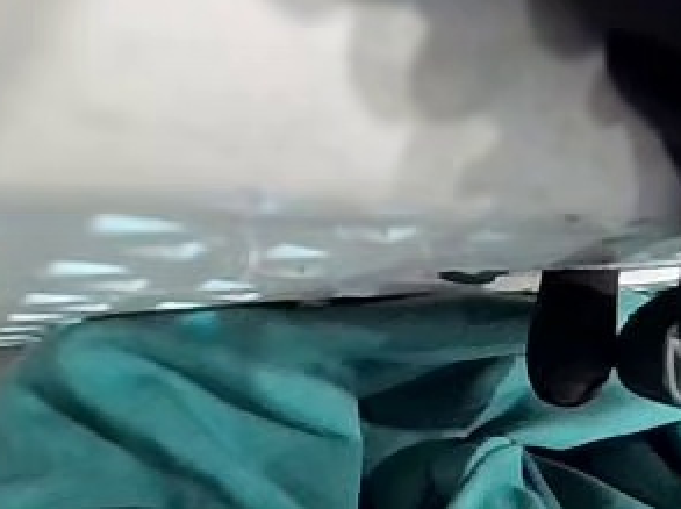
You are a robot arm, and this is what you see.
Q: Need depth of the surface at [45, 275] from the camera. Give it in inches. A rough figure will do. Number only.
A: 4
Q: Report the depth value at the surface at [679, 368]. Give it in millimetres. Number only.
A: 85
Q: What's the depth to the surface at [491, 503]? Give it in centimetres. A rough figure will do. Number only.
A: 13
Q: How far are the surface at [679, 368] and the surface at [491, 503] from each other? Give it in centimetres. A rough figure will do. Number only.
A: 5
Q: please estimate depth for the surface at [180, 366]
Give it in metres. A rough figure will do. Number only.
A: 0.12
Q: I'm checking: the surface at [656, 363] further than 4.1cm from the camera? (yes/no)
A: Yes.
